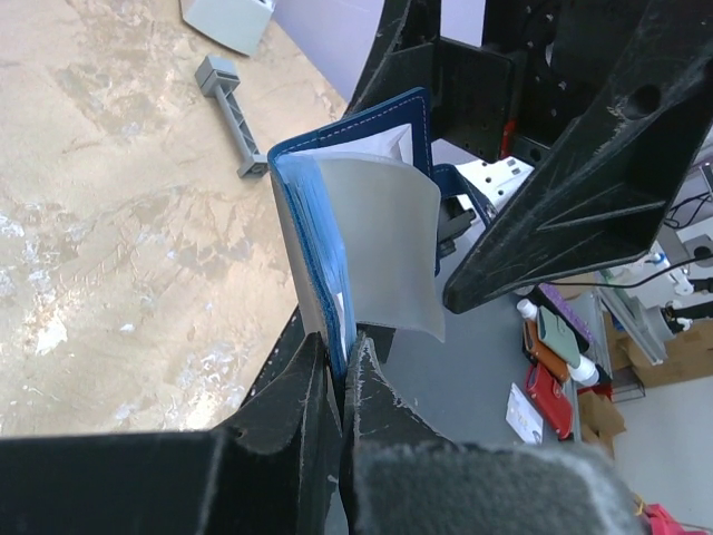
the surface at (194,399) observed depth - 13 inches
the surface at (101,215) z-depth - 13 inches
farther object (the surface at (617,156) | the surface at (215,49)) - The surface at (215,49)
closest to lens, the surface at (266,59) or the surface at (315,290) - The surface at (315,290)
